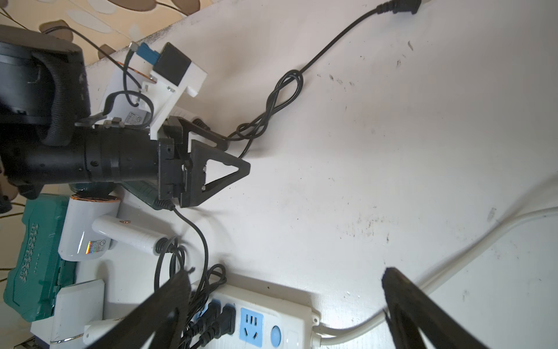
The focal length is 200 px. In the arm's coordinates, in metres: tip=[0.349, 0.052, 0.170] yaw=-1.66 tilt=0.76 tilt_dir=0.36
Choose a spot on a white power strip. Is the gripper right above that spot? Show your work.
White power strip: pixel (290, 317)
Going straight down, the gripper lands at: (333, 243)
Gap right in the picture ≈ -0.048 m
Gap up in the picture ≈ -0.075 m
Picture right, in the arm's axes = (cos(yaw), sin(yaw)) = (cos(-1.66), sin(-1.66)) = (-0.089, -0.996)
Picture up, in the arm's axes = (-sin(yaw), cos(yaw)) = (0.996, -0.089)
Move = gap right × picture right + gap up × picture up = -0.048 × (-0.089, -0.996) + (-0.075) × (0.996, -0.089) = (-0.070, 0.054) m
Target = tip + move = (0.349, 0.052) + (-0.070, 0.054) = (0.279, 0.106) m
Distance to move = √((-0.070)² + 0.054²) = 0.088 m
Lined up (within 0.02 m)? 0.088 ≥ 0.02, so no
